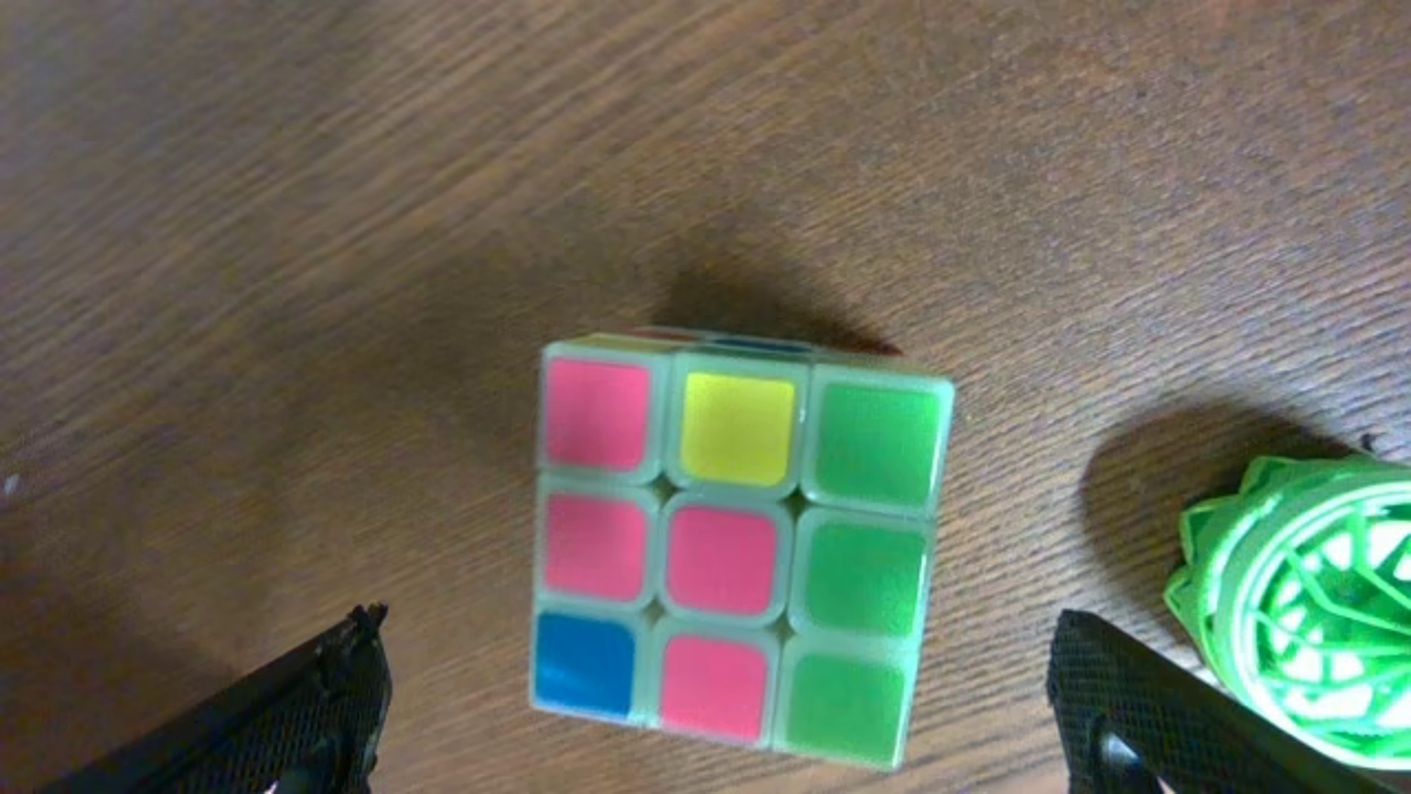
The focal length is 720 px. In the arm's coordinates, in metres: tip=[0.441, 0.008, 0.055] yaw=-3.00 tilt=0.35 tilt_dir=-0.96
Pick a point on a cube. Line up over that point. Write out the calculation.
Cube: at (728, 539)
Spot straight below the gripper: (707, 632)
Offset right in the picture ≈ 0.003 m
Offset up in the picture ≈ 0.014 m
Picture right, in the arm's axes = (cos(yaw), sin(yaw)) = (cos(-3.00), sin(-3.00)) = (-0.990, -0.141)
Picture up, in the arm's axes = (-sin(yaw), cos(yaw)) = (0.141, -0.990)
Move = offset right × picture right + offset up × picture up = 0.003 × (-0.990, -0.141) + 0.014 × (0.141, -0.990) = (-0.001, -0.014) m
Goal = tip + move = (0.441, 0.008) + (-0.001, -0.014) = (0.440, -0.006) m
Distance to move = √((-0.001)² + (-0.014)²) = 0.014 m
Already lined up (within 0.02 m)? 0.014 < 0.02, so yes
